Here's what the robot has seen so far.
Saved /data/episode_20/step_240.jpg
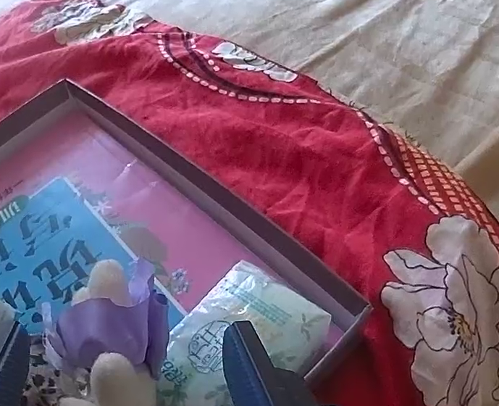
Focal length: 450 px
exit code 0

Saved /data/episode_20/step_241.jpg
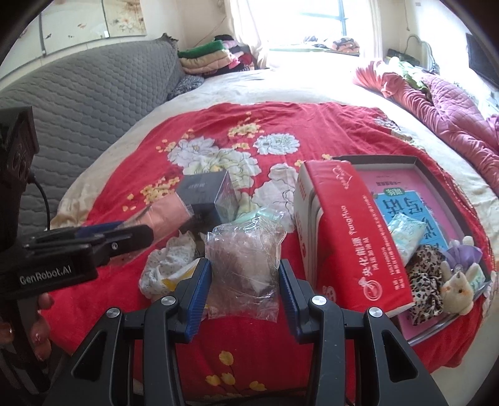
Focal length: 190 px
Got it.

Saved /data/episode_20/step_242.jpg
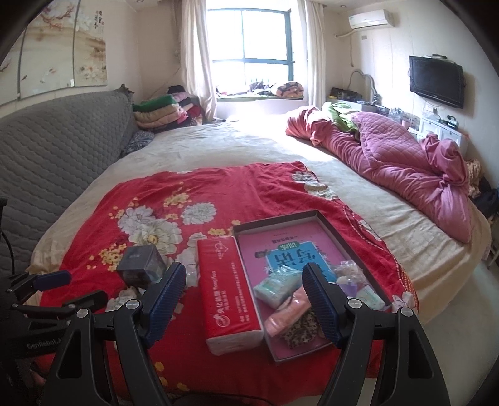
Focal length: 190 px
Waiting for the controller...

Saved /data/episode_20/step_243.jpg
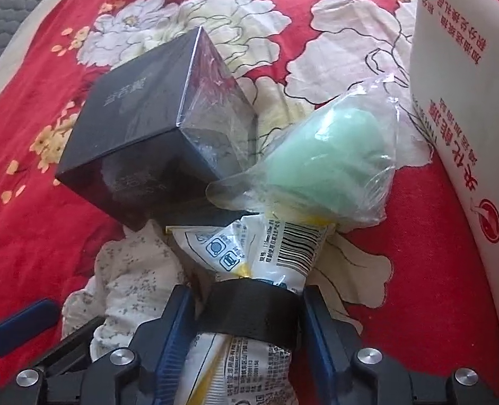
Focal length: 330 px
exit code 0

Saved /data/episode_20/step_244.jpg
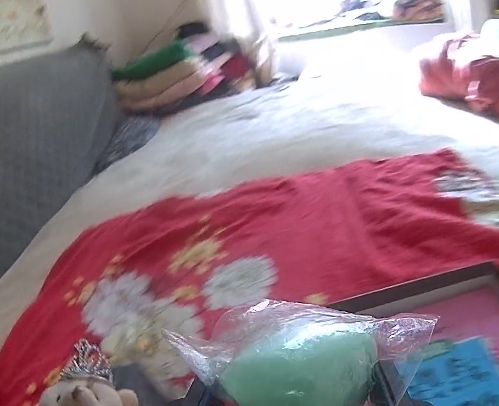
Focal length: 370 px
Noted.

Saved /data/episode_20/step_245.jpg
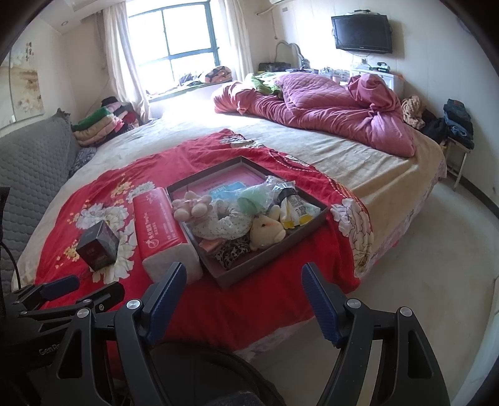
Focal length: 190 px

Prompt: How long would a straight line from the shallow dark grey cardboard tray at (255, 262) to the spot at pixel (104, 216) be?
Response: 48.5 cm.

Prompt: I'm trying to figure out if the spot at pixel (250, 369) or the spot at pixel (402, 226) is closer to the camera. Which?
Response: The spot at pixel (250, 369).

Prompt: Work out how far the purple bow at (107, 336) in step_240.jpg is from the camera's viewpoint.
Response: 14.9 cm.

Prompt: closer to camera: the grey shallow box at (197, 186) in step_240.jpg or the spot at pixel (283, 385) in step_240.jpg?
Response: The spot at pixel (283, 385) in step_240.jpg.

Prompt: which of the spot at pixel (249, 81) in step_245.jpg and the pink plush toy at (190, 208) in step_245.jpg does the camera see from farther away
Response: The spot at pixel (249, 81) in step_245.jpg.

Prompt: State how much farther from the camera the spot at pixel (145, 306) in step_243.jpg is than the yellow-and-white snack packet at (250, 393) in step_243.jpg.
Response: 2.7 cm.

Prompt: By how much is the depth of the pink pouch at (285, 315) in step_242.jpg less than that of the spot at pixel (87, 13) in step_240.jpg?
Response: 27.0 cm.

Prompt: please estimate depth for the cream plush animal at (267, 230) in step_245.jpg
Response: 27.6 cm.

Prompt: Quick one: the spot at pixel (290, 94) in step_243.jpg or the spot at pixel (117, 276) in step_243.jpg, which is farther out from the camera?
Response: The spot at pixel (290, 94) in step_243.jpg.

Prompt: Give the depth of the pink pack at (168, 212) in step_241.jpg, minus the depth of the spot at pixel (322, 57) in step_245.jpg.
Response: -170.4 cm.

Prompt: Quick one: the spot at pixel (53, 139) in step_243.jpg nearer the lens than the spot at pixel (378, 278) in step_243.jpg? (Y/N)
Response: N.

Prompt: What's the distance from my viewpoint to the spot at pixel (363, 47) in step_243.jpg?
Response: 16.9 cm.

